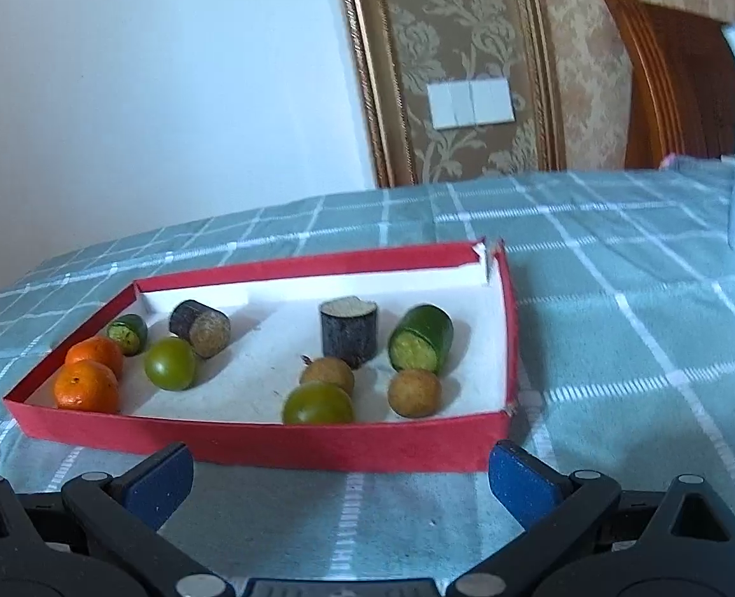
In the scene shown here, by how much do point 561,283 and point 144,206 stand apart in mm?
834

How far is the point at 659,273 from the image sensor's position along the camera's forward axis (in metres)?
0.33

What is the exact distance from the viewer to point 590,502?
0.08m

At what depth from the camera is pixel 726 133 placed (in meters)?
0.91

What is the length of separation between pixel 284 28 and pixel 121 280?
1.958 ft

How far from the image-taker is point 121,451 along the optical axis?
9.20 inches

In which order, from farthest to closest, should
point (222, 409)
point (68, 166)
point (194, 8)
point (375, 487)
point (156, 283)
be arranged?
point (68, 166) → point (194, 8) → point (156, 283) → point (222, 409) → point (375, 487)

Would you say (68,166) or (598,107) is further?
(598,107)

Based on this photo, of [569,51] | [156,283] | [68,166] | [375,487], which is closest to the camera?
[375,487]

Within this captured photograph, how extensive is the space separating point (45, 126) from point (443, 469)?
3.297 ft

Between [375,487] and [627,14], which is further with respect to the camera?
[627,14]

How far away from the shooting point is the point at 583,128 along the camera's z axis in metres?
0.97

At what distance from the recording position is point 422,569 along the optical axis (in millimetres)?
154

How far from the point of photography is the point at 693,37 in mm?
853

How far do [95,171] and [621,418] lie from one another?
0.98 metres

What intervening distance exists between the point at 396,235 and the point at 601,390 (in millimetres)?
296

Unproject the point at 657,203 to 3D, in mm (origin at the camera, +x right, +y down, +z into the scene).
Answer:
(343, -117, 480)

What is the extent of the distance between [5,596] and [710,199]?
0.68 meters

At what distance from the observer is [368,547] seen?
0.545ft

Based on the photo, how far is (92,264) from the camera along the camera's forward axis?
625 millimetres

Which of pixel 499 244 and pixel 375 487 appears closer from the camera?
pixel 375 487

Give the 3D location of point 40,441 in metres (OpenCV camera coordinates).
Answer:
(-0.219, 0.093, 0.254)

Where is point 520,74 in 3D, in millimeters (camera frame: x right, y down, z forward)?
(311, -456, 850)
